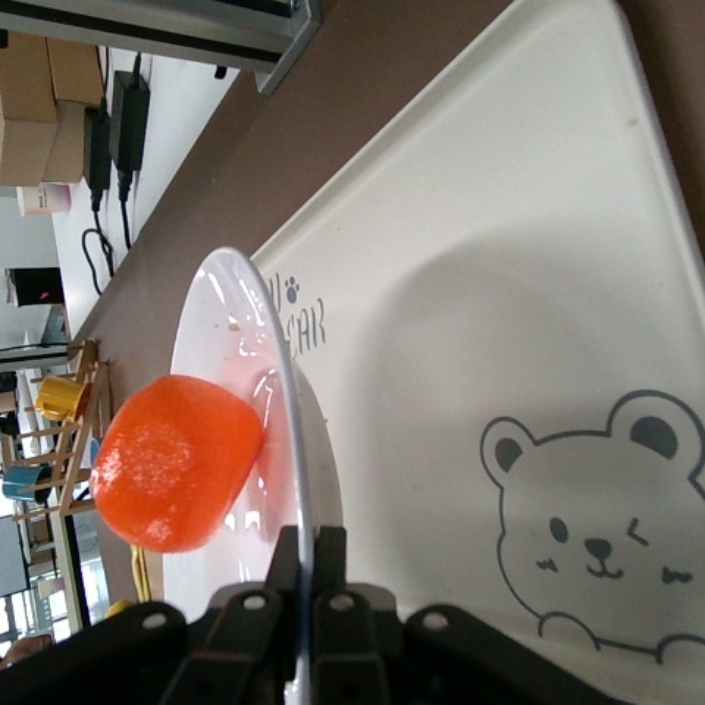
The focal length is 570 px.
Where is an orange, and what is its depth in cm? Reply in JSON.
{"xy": [181, 444], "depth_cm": 19.7}
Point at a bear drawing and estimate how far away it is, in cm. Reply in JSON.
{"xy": [619, 547], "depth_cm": 21.9}
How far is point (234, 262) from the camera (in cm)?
20.0
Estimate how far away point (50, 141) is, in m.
0.859
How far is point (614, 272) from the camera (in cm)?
20.8
